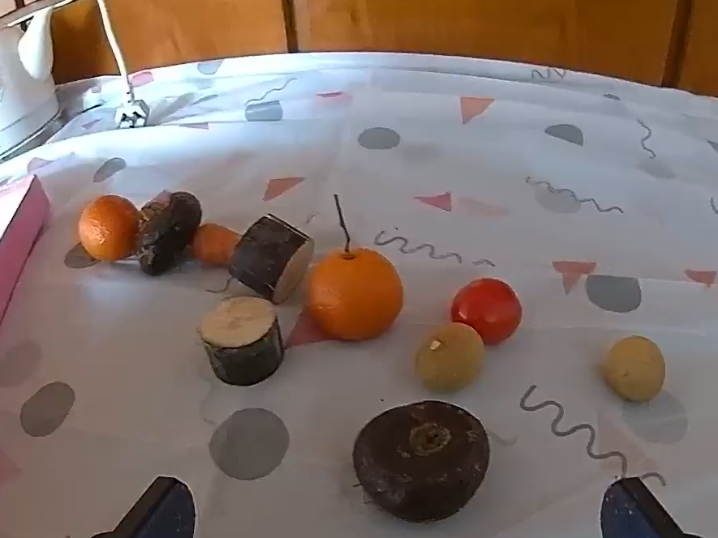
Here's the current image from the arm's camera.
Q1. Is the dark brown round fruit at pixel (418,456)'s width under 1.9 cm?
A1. No.

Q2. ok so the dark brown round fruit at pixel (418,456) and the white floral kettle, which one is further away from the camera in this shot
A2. The white floral kettle.

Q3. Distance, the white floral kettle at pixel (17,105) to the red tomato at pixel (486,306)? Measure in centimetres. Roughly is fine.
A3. 52 cm.

